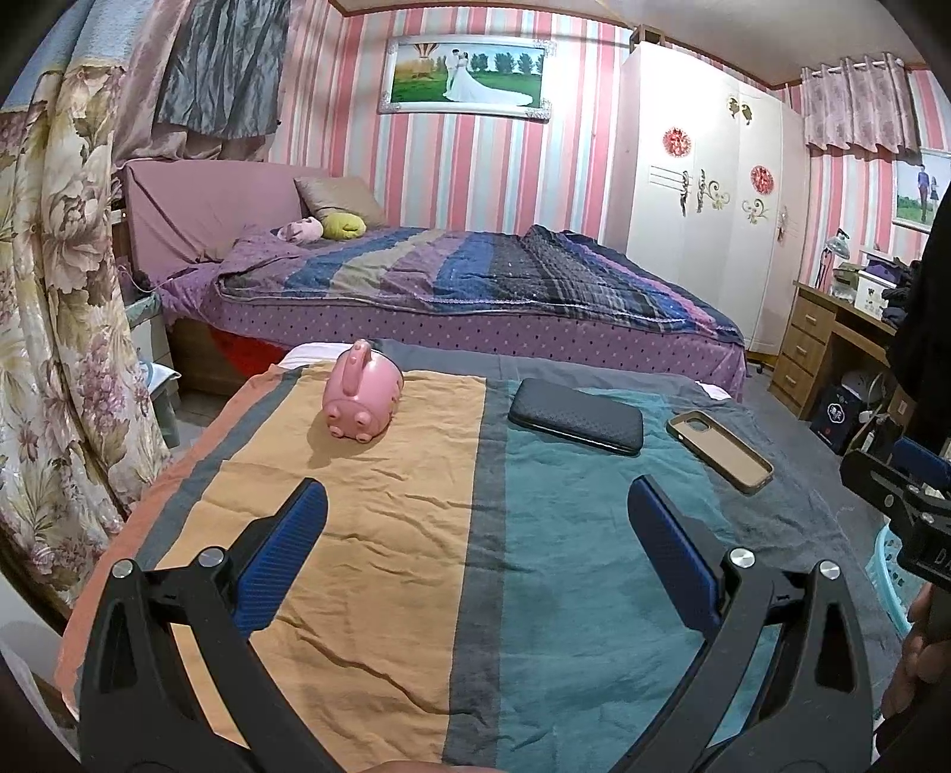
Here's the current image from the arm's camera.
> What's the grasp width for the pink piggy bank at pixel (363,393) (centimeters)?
I'd say 7.3 cm.
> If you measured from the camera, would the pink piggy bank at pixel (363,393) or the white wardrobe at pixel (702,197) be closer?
The pink piggy bank sits closer.
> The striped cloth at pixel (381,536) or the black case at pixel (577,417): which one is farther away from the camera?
The black case, by depth.
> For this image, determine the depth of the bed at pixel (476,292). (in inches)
It's 38.5 in away.
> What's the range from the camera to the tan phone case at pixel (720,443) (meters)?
The depth is 0.379 m.
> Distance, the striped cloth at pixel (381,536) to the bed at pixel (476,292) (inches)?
It comes to 31.9 in.
